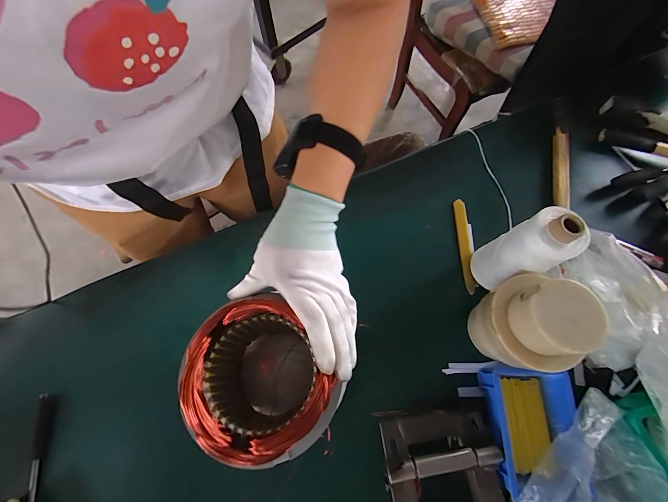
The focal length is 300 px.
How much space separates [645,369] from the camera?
345 mm

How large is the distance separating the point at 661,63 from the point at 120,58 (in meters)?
1.037

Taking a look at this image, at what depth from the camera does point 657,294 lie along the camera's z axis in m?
0.397

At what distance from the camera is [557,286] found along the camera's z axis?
331 millimetres

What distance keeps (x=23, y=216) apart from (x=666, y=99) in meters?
2.471

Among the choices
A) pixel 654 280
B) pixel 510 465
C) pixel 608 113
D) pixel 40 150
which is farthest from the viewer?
pixel 608 113

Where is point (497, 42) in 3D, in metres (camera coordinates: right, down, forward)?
(0.556, -0.709, 1.018)

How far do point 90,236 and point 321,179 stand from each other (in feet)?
4.814

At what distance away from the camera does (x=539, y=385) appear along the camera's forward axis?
417 mm

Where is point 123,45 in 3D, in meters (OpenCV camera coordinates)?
(-0.119, -0.116, 0.169)

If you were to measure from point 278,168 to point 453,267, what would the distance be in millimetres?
324

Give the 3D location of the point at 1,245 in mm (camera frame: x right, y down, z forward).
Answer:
(-1605, -25, 1441)

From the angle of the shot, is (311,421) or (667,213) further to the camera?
(667,213)

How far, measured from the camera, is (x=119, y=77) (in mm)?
185

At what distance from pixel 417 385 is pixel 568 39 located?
88.0cm

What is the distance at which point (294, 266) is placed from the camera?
11.36 inches

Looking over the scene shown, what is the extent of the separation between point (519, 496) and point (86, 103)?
0.545 metres

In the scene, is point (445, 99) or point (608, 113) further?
point (445, 99)

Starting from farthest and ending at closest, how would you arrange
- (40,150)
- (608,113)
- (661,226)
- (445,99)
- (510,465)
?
(445,99) → (608,113) → (661,226) → (510,465) → (40,150)

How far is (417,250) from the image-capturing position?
51.0cm

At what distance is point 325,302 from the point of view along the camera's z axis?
0.288 metres

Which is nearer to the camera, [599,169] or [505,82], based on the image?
[599,169]

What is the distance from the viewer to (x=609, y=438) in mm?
356
